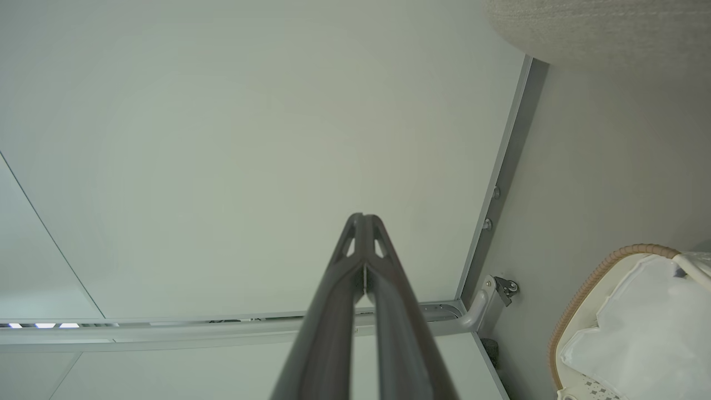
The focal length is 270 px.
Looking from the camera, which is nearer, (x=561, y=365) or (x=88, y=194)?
(x=561, y=365)

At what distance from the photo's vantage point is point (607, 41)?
6.84 inches

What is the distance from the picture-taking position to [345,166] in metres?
0.66

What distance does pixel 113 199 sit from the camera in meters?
0.64

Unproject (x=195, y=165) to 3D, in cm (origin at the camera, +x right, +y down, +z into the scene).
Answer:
(-36.5, -7.8, 61.8)

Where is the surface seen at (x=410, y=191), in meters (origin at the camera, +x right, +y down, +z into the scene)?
(0.145, -0.019, 0.706)

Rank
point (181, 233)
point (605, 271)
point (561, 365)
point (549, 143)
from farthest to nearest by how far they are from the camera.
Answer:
point (181, 233) → point (549, 143) → point (561, 365) → point (605, 271)

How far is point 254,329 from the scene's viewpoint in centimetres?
81.5

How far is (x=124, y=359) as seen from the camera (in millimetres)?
716

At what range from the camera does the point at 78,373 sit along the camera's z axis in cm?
67.6

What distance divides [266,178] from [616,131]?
2.285 feet

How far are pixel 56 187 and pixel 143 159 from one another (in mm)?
231

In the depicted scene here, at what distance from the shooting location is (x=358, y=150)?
2.101ft

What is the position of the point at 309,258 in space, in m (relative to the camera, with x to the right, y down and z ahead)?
(-0.130, 0.171, 0.786)

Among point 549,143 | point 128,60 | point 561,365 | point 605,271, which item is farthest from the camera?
point 549,143

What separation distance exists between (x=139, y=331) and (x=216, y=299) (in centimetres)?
23.0

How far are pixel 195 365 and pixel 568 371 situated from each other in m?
0.84

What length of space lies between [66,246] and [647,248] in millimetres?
1155

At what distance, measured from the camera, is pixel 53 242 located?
2.149 ft

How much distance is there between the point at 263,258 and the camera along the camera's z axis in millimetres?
766

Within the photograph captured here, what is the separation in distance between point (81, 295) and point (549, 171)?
1285 mm

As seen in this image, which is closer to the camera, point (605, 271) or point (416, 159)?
point (605, 271)

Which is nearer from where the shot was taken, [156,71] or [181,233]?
[156,71]
